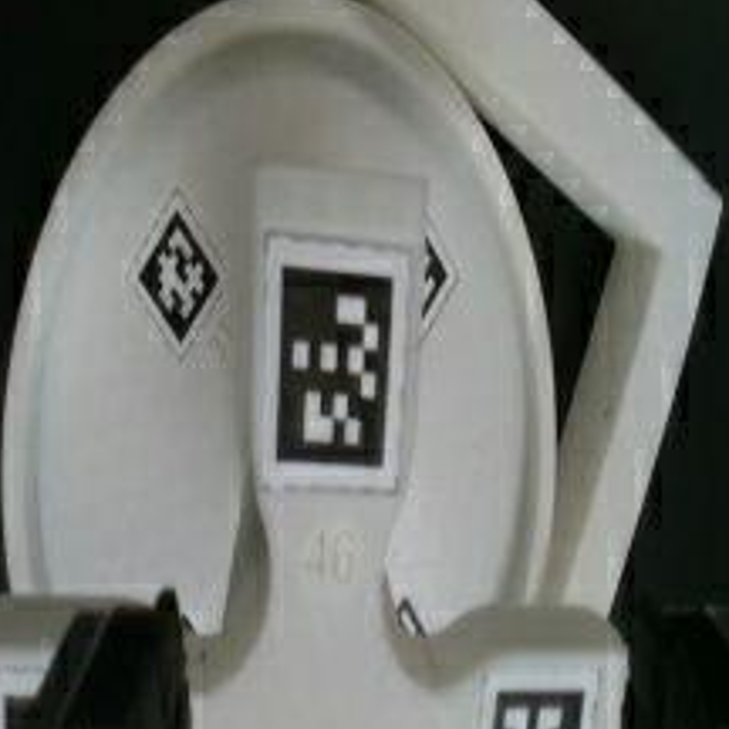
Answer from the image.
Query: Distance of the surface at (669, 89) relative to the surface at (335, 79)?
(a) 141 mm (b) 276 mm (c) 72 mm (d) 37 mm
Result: a
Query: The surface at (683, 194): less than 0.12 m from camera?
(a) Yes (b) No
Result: b
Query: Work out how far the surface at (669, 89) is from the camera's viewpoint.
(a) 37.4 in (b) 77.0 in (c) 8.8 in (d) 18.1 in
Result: c
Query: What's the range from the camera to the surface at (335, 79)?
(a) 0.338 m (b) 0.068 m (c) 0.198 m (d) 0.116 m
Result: c
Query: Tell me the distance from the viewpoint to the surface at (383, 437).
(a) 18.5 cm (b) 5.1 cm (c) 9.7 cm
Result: c
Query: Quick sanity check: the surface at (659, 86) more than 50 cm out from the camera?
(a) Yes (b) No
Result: b
